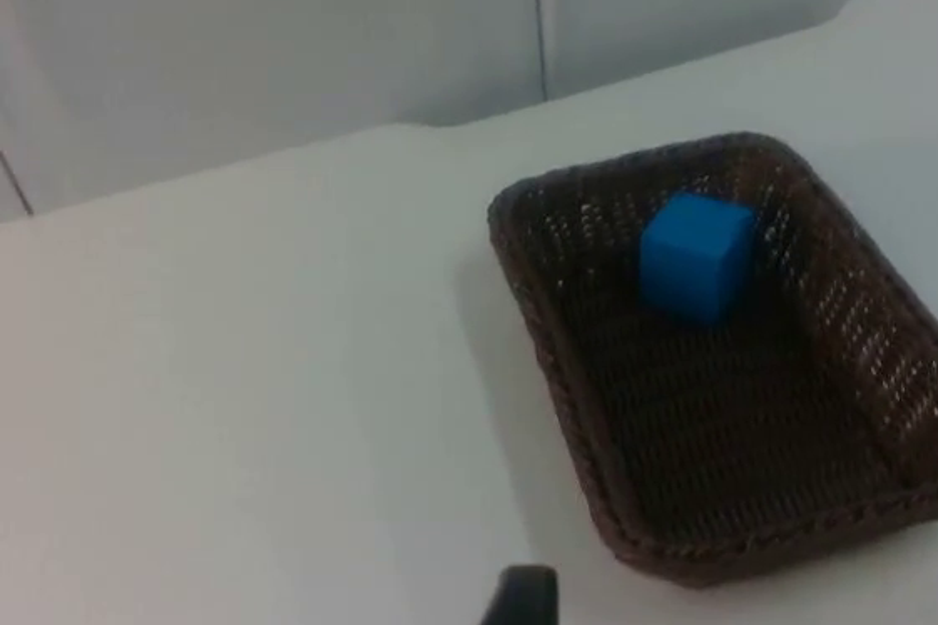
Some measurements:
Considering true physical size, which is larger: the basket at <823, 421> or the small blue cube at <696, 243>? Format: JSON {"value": "basket"}
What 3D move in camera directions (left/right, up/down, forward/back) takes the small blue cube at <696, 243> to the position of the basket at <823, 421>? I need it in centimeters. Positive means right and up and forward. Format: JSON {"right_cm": 6.3, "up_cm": -9.7, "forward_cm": -2.3}
